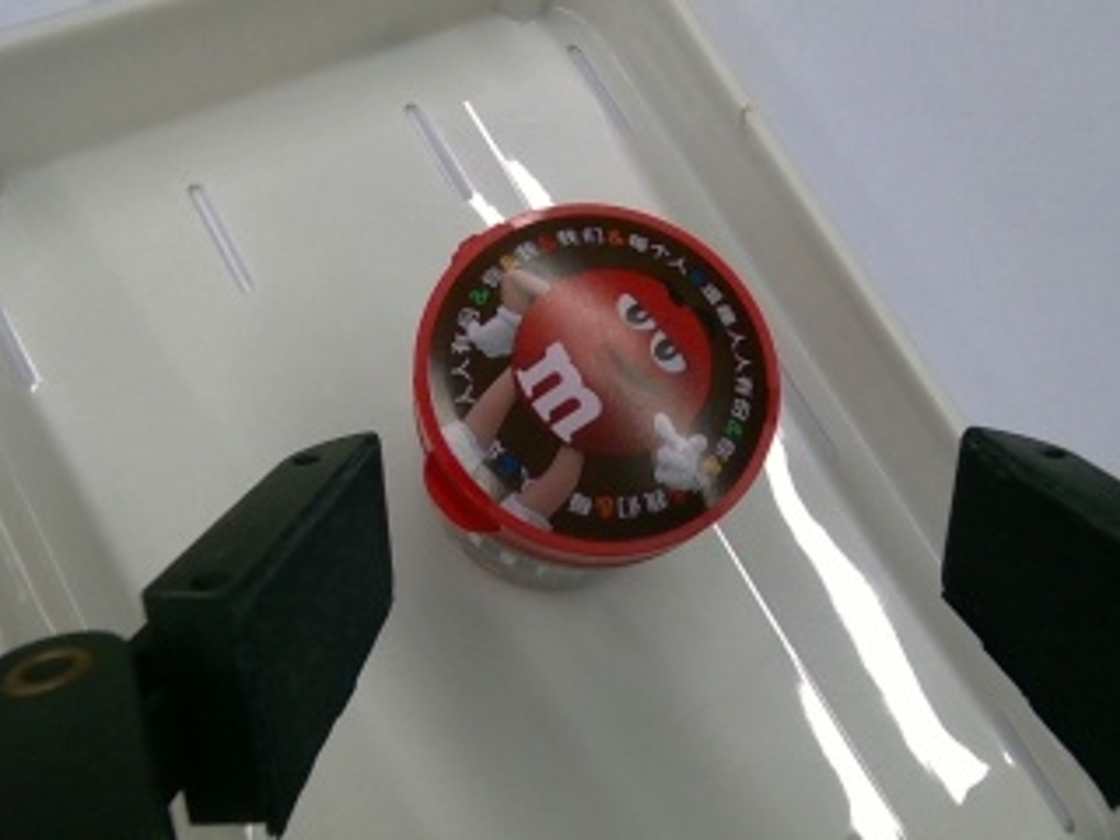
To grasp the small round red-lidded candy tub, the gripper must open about 6.4 cm.
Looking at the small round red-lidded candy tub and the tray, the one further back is the tray.
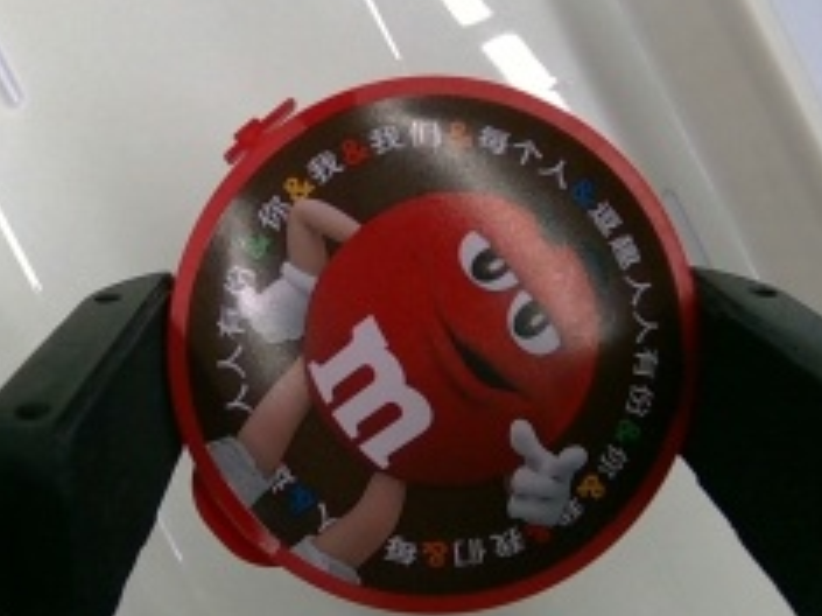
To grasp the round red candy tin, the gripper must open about 5.7 cm.
